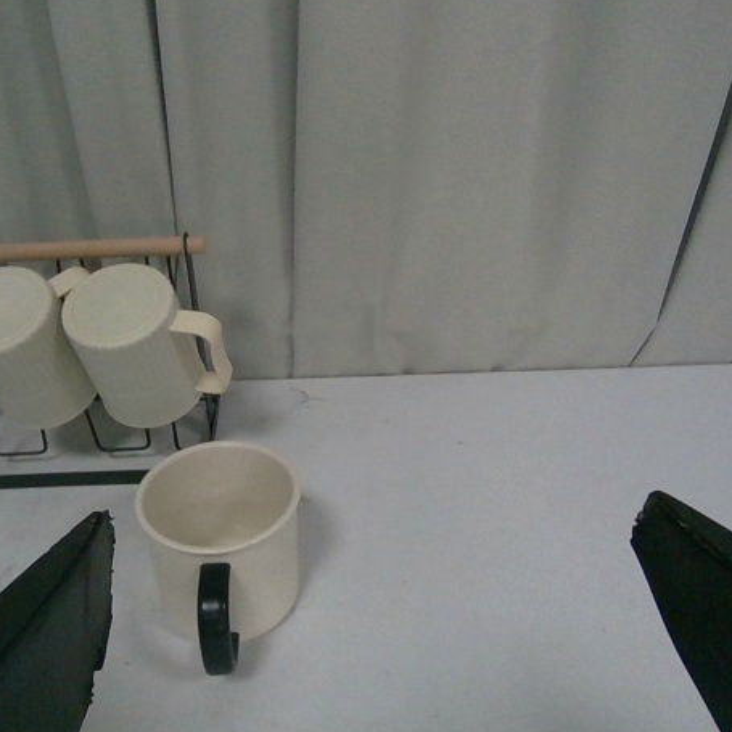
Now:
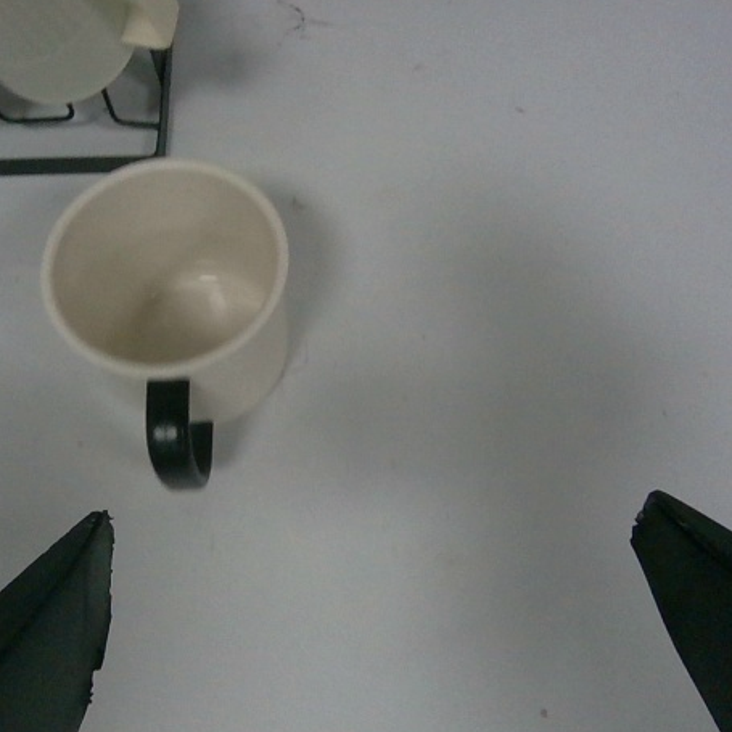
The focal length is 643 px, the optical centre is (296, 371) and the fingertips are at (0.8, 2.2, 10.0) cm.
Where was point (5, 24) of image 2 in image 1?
[134, 368]
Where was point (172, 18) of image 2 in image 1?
[227, 379]
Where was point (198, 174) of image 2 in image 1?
[243, 450]
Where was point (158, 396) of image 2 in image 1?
[208, 576]
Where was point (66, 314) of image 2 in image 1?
[148, 520]
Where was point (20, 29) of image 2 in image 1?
[140, 372]
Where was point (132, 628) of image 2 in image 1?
out of view
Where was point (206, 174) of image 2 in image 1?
[248, 449]
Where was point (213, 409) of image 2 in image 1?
[242, 616]
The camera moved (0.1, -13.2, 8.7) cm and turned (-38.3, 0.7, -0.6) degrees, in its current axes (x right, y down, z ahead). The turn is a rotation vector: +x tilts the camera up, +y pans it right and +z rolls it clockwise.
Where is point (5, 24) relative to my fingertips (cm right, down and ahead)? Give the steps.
Match in image 1: (134, 368)
Lens distortion: small
Corrected for the turn = (134, 368) rotated by (38.3, -0.7, 0.6) degrees = (81, -145)
Shift in y = -145 − 24 = -169 px
Pixels from centre = -145 − 371 = -516 px
Depth = (focal length × move down − pixels from centre × move ahead) / shift = (643 × (-13.2) − (-516) × 8.7) / (-169) = (-8487.6 − (-4489.2)) / (-169) = -3998.4 / (-169) = 23.7 cm
Right of the camera ≈ -10.9 cm
Down from the camera ≈ -13.0 cm
From the fingertips = (right, down, depth) − fingertips = (-10.9, -13.0, 23.7) − (0.8, 2.2, 10.0) = (-11.7, -15.2, 13.7) cm
Would the fingertips close on that exact spot? no
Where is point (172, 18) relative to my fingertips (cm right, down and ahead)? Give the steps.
Match in image 1: (227, 379)
Lens distortion: small
Corrected for the turn = (227, 379) rotated by (38.3, -0.7, 0.6) degrees = (202, -126)
Shift in y = -126 − 18 = -144 px
Pixels from centre = -126 − 371 = -497 px
Depth = (focal length × move down − pixels from centre × move ahead) / shift = (643 × (-13.2) − (-497) × 8.7) / (-144) = (-8487.6 − (-4323.9)) / (-144) = -4163.7 / (-144) = 28.9 cm
Right of the camera ≈ -5.6 cm
Down from the camera ≈ -16.0 cm
From the fingertips = (right, down, depth) − fingertips = (-5.6, -16.0, 28.9) − (0.8, 2.2, 10.0) = (-6.4, -18.2, 18.9) cm
Would the fingertips close on that exact spot? no
